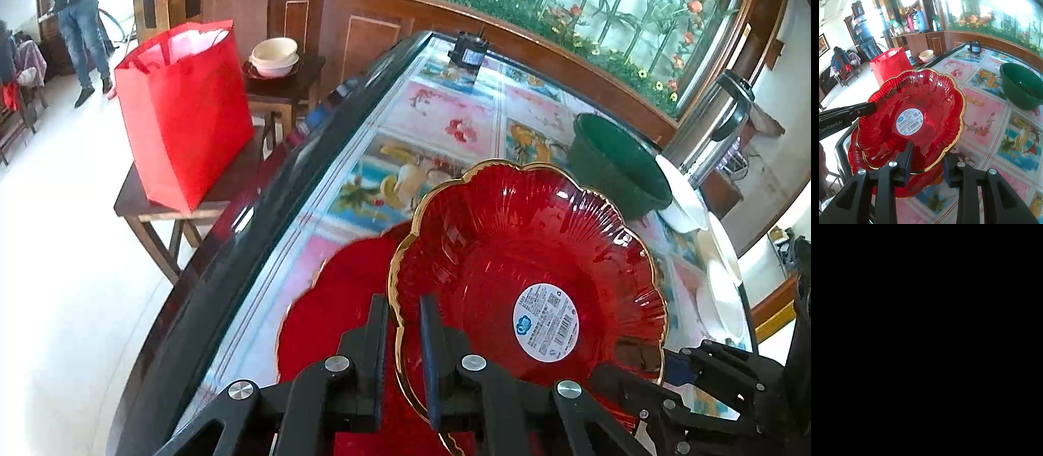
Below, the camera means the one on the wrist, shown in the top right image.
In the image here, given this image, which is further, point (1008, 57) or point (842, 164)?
point (1008, 57)

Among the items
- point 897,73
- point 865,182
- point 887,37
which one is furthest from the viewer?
point 887,37

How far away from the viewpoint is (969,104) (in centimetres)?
24.4

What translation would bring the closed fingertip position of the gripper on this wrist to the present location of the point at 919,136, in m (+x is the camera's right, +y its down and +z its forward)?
(-0.010, -0.010, 0.011)

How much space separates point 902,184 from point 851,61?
3.361 meters

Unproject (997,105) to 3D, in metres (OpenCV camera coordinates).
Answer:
(0.168, -0.019, 0.228)

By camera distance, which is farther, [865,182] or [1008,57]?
[1008,57]

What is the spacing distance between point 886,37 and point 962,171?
7.899 ft

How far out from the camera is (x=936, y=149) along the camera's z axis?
110 mm

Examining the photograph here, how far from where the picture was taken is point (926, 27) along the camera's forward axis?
1.161 metres

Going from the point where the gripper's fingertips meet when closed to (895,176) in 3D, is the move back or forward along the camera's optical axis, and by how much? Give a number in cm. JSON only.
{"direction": "back", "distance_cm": 6.3}

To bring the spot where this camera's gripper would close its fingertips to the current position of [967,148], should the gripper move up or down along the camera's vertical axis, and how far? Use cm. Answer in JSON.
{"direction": "down", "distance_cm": 2.4}

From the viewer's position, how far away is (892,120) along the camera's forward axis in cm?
16.2

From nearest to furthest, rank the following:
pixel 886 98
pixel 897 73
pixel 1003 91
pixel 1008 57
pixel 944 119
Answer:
pixel 944 119
pixel 886 98
pixel 1003 91
pixel 1008 57
pixel 897 73

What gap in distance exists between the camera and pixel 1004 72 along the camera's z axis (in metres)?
0.239

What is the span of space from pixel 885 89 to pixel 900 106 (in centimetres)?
4.3

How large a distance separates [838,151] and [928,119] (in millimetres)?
281

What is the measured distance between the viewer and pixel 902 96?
17.7 cm

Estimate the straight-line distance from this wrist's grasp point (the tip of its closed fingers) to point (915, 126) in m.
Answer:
0.034

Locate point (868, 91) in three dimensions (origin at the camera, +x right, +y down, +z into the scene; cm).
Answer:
(-119.9, -40.9, 178.2)

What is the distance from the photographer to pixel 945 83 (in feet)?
0.473

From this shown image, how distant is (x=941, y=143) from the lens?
0.110m

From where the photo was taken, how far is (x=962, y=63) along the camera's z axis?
373mm

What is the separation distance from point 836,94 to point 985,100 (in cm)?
355.7

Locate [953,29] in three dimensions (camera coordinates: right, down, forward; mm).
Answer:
(302, -1042, 1022)

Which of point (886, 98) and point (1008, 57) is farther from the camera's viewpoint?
point (1008, 57)

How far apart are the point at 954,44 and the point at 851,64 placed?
2715 millimetres
